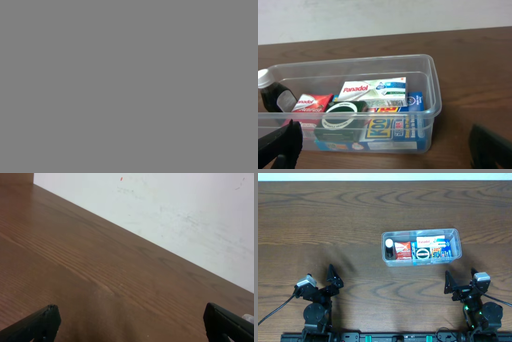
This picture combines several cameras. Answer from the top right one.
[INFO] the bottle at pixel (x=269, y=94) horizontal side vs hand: Left
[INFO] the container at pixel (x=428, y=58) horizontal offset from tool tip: Right by 2.8 inches
